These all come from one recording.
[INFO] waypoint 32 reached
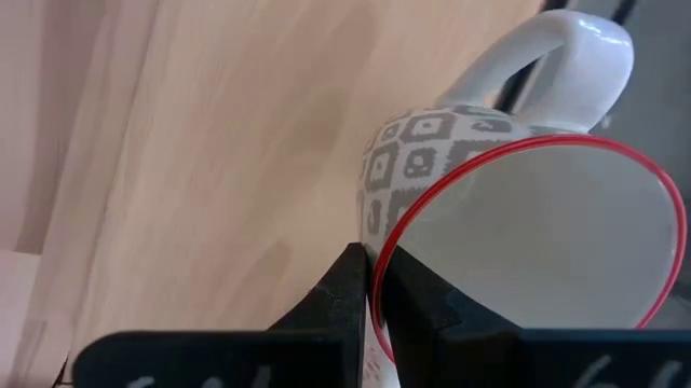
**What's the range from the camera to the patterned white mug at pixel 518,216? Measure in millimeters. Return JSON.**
{"answer_mm": 116}

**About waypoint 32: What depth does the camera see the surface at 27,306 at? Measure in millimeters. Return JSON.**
{"answer_mm": 234}

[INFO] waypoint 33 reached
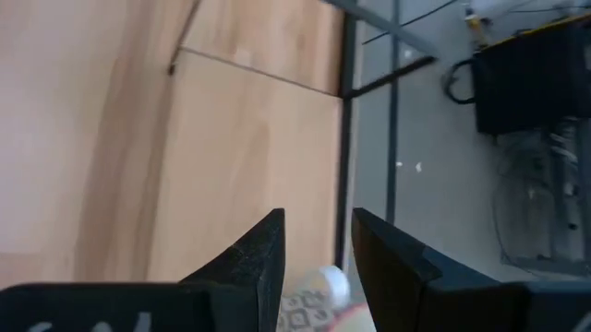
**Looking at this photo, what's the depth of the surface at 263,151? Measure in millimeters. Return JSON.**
{"answer_mm": 322}

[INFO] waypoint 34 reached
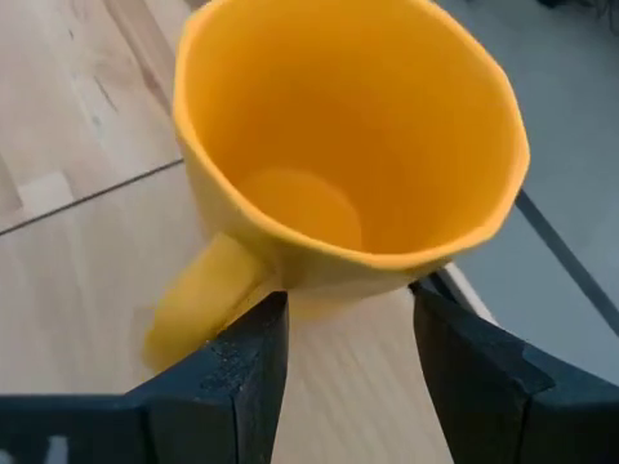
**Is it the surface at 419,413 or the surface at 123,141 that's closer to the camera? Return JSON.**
{"answer": "surface at 419,413"}

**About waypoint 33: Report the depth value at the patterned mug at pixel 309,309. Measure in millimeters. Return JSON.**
{"answer_mm": 248}

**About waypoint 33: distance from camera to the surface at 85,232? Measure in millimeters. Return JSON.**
{"answer_mm": 269}

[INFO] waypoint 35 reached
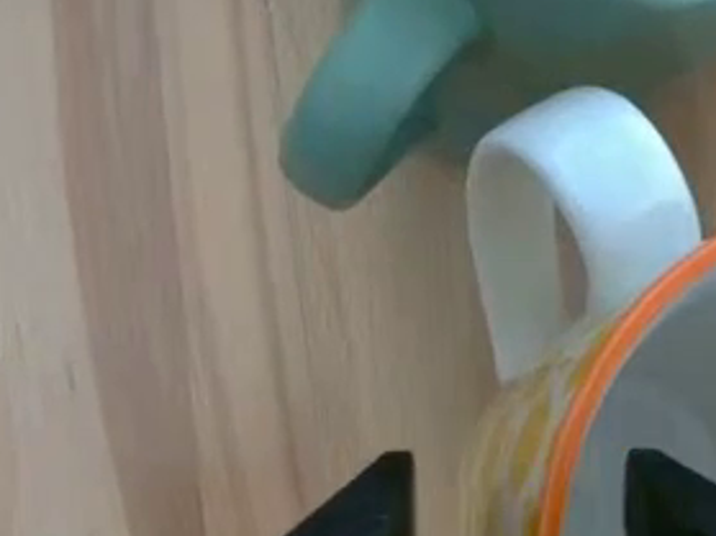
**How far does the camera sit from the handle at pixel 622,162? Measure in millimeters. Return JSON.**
{"answer_mm": 101}

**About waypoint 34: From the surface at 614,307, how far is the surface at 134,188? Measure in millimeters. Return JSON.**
{"answer_mm": 1602}

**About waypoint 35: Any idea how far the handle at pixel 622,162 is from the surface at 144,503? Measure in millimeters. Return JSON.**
{"answer_mm": 169}

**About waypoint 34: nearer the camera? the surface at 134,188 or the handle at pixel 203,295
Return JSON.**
{"answer": "handle at pixel 203,295"}

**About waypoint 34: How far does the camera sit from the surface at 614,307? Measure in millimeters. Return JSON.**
{"answer_mm": 1334}

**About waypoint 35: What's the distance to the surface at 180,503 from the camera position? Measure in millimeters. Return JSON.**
{"answer_mm": 224}

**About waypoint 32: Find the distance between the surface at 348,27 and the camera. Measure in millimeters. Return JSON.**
{"answer_mm": 191}

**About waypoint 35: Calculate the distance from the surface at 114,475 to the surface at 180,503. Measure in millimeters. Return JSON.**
{"answer_mm": 19}

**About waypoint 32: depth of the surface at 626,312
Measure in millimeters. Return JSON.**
{"answer_mm": 110}

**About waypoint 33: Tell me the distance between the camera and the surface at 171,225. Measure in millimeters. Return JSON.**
{"answer_mm": 266}

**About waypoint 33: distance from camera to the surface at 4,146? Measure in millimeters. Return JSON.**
{"answer_mm": 245}

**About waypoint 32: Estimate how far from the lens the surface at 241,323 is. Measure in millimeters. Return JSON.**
{"answer_mm": 242}

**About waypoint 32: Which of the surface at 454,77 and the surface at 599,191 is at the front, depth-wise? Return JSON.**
{"answer": "surface at 599,191"}

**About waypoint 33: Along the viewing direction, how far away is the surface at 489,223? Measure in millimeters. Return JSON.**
{"answer_mm": 2179}

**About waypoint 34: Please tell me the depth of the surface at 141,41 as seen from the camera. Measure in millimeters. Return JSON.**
{"answer_mm": 271}

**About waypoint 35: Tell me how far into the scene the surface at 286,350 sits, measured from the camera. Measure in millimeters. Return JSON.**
{"answer_mm": 234}

